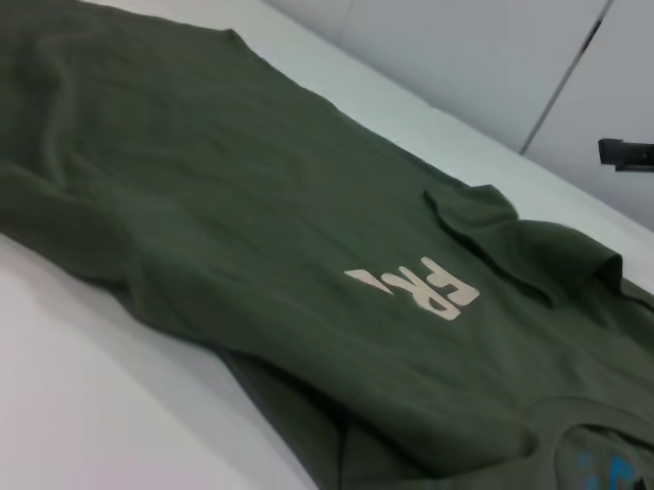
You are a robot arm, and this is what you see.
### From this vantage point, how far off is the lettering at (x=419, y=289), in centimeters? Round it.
39 centimeters.

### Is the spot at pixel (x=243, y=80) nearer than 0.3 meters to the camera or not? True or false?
False.

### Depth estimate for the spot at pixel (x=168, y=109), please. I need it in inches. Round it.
19 inches.

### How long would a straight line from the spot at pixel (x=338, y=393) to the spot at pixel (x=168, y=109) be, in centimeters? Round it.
31 centimeters.

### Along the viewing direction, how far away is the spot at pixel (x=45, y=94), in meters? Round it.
0.40 meters.

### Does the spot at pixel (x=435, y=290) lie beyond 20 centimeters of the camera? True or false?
True.

